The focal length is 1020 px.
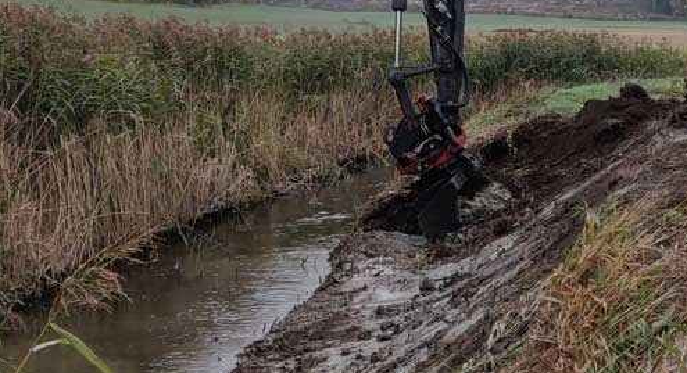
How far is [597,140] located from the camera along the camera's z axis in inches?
392

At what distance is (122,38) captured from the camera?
10381 millimetres

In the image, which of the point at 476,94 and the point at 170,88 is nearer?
the point at 170,88

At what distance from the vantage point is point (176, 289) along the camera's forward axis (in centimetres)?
851

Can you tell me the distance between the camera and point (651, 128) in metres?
8.81

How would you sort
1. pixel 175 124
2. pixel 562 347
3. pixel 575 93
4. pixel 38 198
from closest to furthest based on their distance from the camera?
pixel 562 347 < pixel 38 198 < pixel 175 124 < pixel 575 93

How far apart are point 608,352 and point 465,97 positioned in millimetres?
5596

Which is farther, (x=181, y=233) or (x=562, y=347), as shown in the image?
(x=181, y=233)

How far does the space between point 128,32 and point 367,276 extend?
4709 mm

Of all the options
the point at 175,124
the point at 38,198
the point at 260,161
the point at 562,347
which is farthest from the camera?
the point at 260,161

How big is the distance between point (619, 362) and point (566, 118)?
830 cm

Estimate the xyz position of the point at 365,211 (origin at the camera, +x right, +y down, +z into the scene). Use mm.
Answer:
(217, 248, 10156)

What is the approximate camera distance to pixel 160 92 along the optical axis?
404 inches

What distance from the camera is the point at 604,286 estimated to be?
13.1 ft

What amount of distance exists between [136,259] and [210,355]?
6.95 feet

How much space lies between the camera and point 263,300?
8203 millimetres

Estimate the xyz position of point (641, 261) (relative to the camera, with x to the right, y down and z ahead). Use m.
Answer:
(1.23, 0.31, 4.29)

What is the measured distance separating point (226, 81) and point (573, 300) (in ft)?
28.8

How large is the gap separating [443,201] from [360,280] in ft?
4.36

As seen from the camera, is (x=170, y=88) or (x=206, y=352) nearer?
(x=206, y=352)

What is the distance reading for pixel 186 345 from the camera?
706 centimetres

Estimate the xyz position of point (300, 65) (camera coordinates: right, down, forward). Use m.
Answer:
(-0.60, -1.68, 14.24)

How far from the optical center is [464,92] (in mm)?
9227
